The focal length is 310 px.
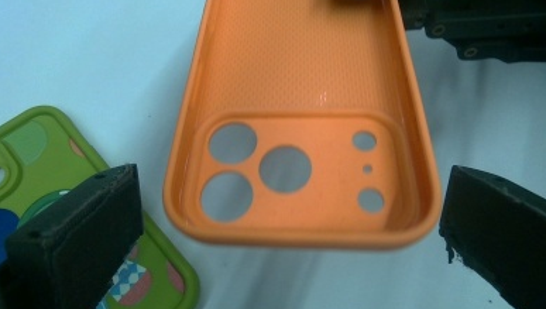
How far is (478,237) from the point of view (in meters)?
0.08

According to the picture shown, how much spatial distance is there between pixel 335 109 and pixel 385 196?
34 mm

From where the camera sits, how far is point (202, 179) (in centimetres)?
9.9

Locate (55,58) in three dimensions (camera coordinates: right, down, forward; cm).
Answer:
(-15.2, -6.7, 20.9)

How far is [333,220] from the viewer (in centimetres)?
9.3

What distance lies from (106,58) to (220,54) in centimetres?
13.3

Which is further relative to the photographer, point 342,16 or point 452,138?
point 452,138

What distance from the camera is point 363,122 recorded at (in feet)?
0.35

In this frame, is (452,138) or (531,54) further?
(452,138)

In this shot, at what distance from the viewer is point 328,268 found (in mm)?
169

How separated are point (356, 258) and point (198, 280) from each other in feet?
0.28

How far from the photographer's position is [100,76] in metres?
0.20

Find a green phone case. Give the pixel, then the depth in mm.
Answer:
[7,191], 158 mm

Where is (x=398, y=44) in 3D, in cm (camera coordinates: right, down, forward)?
(4.8, -4.2, 11.8)

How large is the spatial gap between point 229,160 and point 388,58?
10.8cm

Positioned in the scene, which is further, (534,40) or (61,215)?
(534,40)

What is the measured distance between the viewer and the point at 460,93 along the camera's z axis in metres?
0.22

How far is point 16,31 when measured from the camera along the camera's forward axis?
21.5 centimetres
